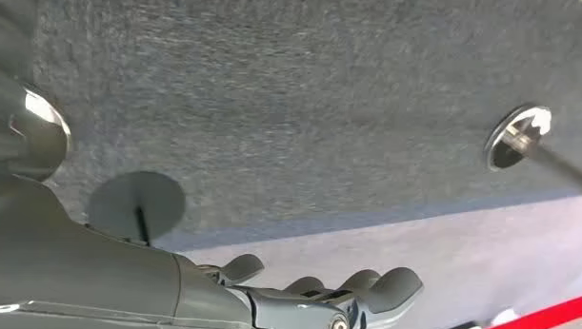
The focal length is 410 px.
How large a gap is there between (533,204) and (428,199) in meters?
0.879

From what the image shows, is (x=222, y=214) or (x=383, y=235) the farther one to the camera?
(x=383, y=235)

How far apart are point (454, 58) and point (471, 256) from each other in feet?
4.459

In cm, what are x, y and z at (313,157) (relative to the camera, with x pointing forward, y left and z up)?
(134.9, -7.6, 2.2)

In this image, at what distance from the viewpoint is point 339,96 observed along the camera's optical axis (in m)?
1.244

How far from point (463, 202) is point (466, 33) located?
0.878m

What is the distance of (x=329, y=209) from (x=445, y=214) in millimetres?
683

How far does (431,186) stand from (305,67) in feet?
2.882

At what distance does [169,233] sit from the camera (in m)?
1.296

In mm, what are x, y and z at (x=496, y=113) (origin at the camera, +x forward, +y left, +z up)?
(1610, -814, 200)

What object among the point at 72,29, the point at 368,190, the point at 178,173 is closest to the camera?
the point at 72,29

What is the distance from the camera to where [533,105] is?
5.497 ft

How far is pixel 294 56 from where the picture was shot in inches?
43.66

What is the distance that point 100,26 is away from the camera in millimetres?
885

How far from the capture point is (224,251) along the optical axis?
56.96 inches

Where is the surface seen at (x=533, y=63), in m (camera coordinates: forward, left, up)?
(1.521, -0.906, 0.377)

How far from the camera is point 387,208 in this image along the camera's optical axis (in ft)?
5.508

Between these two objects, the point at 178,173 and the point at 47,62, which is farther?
the point at 178,173

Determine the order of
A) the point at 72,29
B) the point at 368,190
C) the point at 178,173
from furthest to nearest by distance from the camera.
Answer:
the point at 368,190, the point at 178,173, the point at 72,29

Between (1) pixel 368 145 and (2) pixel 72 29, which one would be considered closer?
(2) pixel 72 29

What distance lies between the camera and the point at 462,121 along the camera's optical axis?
154.8 cm

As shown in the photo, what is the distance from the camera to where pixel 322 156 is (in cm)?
136.5

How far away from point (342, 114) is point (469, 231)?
1.217m
